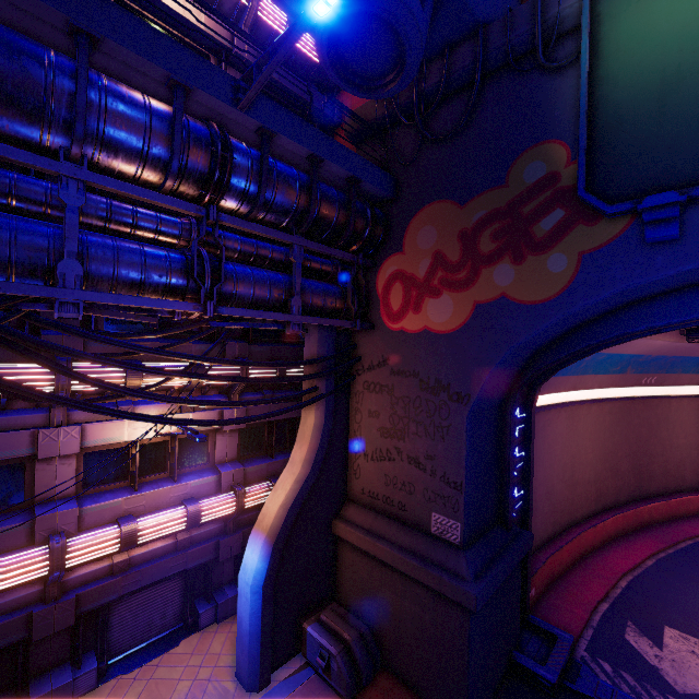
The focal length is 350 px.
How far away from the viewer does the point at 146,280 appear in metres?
7.35

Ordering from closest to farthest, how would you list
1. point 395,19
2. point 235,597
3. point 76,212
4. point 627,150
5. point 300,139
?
point 76,212 → point 627,150 → point 395,19 → point 300,139 → point 235,597

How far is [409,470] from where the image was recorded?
36.4ft

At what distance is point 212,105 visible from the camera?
293 inches

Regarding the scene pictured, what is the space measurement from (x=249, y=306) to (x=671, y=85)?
9.81 m

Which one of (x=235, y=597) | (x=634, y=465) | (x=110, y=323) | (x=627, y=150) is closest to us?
(x=627, y=150)

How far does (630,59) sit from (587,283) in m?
4.37

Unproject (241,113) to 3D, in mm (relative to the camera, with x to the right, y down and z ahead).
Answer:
(-2354, -5175, 7648)

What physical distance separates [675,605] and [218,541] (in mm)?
18705

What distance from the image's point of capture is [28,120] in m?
5.64

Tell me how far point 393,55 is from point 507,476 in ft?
40.7

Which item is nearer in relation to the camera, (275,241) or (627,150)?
(627,150)

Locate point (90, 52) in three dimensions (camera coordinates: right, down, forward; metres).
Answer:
(-4.34, -4.96, 5.85)

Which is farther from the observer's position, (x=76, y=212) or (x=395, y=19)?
(x=395, y=19)

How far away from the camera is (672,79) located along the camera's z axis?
21.3 feet

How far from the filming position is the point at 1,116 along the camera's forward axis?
5.48 meters

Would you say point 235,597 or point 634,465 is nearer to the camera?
point 235,597

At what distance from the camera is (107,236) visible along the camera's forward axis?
7.07 m

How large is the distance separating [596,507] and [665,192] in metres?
19.4

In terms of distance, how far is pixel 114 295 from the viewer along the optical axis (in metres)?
6.67

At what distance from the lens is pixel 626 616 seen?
13.8 m

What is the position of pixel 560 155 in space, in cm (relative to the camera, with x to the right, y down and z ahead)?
(503, -461, 831)

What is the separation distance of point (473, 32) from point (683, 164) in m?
6.67
